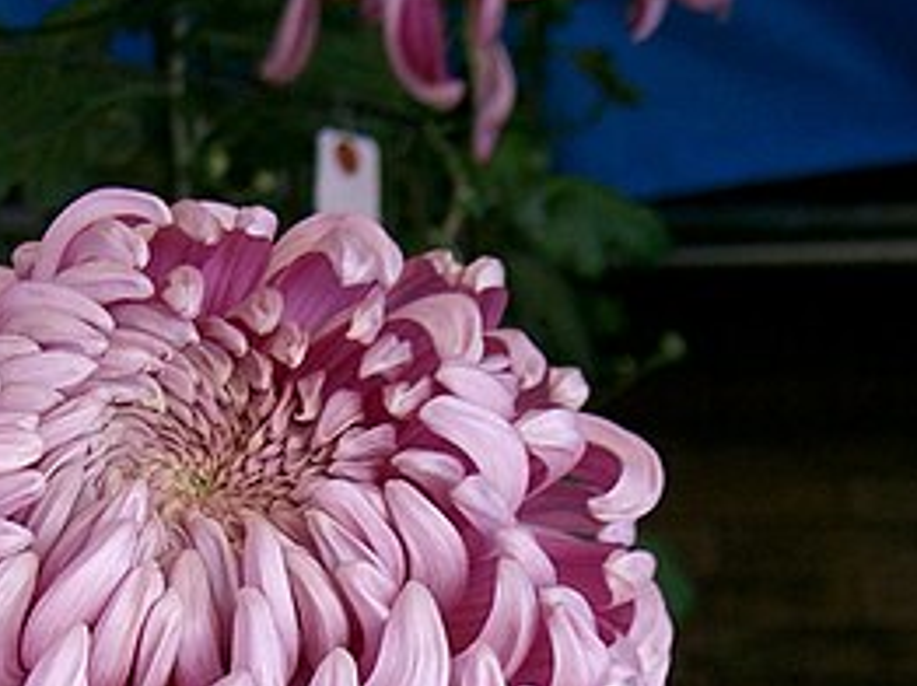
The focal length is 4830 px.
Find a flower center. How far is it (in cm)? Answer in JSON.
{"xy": [225, 456], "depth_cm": 89.6}
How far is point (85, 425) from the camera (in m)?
0.886
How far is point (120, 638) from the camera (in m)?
0.859
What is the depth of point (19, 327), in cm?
90.6
